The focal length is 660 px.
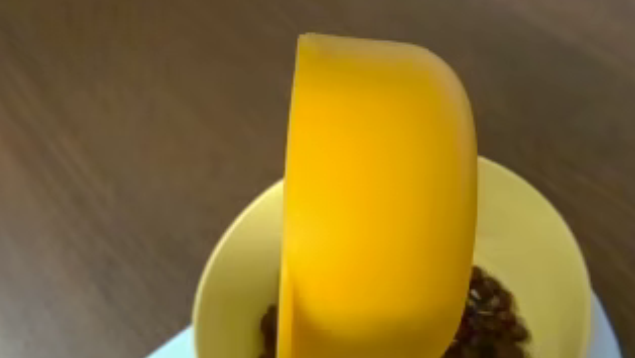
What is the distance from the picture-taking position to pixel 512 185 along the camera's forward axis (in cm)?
21.2

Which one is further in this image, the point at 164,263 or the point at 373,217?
the point at 164,263

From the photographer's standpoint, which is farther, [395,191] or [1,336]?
[1,336]

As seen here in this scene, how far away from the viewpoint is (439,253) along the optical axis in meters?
0.108

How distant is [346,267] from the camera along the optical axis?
0.105 m

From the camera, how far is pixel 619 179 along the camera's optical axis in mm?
305

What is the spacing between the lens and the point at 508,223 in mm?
219

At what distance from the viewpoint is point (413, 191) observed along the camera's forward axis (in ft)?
0.357

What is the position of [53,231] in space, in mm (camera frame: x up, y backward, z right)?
(-30, -361, -148)

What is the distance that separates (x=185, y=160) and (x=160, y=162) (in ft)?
0.049

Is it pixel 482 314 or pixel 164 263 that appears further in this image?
pixel 164 263

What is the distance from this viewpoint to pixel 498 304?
0.226 m

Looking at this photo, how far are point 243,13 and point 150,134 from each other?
0.361ft

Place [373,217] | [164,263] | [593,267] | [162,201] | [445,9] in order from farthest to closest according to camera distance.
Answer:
[445,9]
[162,201]
[164,263]
[593,267]
[373,217]

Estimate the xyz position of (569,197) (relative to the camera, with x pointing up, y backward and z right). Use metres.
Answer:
(-0.009, -0.305, 0.115)

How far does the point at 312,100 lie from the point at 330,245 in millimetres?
25

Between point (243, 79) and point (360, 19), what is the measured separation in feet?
0.266

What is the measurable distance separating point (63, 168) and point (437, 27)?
0.776 feet

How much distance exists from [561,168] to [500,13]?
0.382 feet

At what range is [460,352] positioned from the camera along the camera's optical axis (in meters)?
0.219

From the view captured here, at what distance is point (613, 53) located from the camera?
35.2 centimetres

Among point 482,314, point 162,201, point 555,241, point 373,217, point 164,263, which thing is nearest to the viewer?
point 373,217

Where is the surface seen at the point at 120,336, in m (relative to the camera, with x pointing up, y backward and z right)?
(-0.076, -0.309, -0.095)
